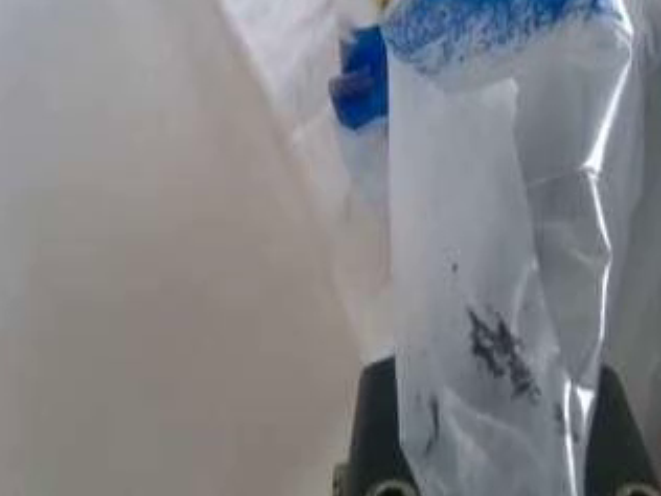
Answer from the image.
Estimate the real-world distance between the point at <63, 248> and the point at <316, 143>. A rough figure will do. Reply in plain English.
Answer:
The point at <63, 248> and the point at <316, 143> are 16 cm apart.
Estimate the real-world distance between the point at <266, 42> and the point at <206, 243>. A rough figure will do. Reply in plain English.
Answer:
The point at <266, 42> and the point at <206, 243> are 12 cm apart.
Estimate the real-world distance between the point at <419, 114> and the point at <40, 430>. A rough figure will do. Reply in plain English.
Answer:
The point at <419, 114> and the point at <40, 430> are 40 cm apart.
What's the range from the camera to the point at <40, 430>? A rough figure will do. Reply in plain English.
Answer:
The point at <40, 430> lies at roughly 45 cm from the camera.
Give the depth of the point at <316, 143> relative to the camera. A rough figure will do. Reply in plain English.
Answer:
The point at <316, 143> sits 38 cm from the camera.
